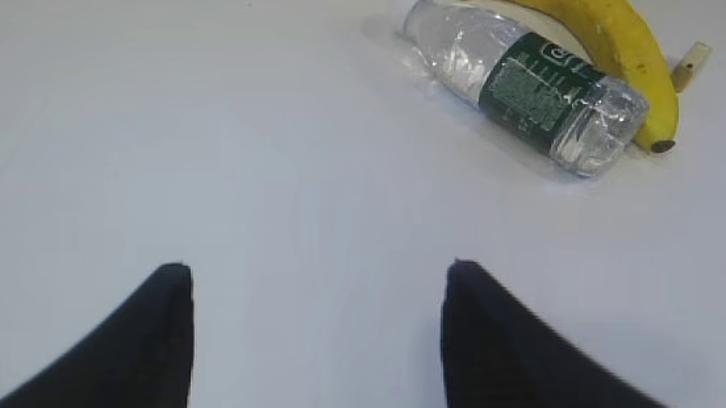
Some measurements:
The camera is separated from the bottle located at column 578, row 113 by 37.7 centimeters.
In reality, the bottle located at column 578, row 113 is 5.8 centimeters wide.
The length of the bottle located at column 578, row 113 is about 17.6 centimeters.
